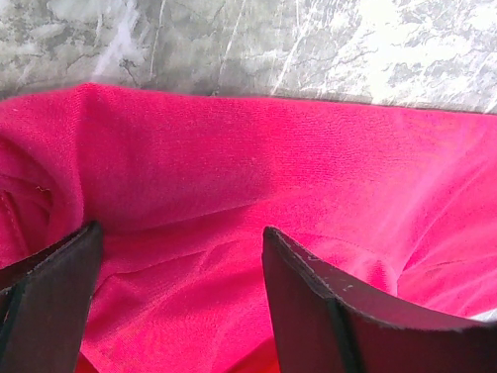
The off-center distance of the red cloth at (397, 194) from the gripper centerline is 11.7 cm right.
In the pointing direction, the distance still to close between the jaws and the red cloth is 5.2 cm.
